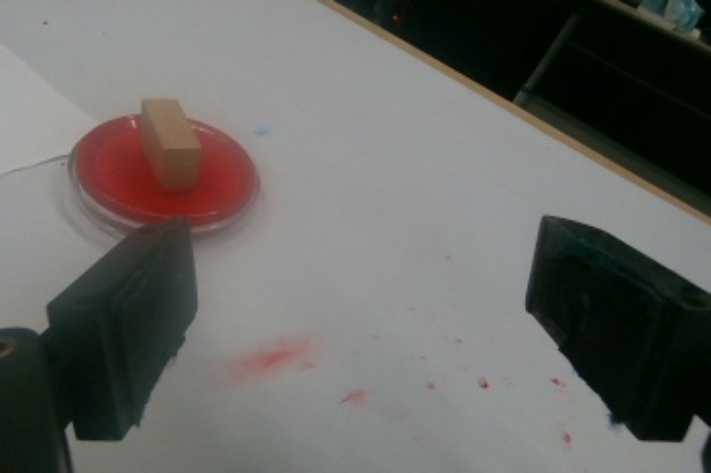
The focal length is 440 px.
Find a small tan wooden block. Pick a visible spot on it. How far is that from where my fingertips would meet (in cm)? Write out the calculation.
Where the fingertips would meet: pixel (361, 262), depth: about 11.2 cm
Small tan wooden block: pixel (170, 141), depth: about 16.8 cm
Forward = object depth - fingertip depth = 16.8 - 11.2 = 5.6 cm
Right of the fingertips: about -6.8 cm
Down from the fingertips: about -4.2 cm
Total distance = sqrt(forward^2 + right^2 + down^2) = sqrt(5.6^2 + (-6.8)^2 + (-4.2)^2) = 9.8 cm
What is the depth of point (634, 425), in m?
0.07
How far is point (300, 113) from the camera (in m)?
0.29
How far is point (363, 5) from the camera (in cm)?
178.6
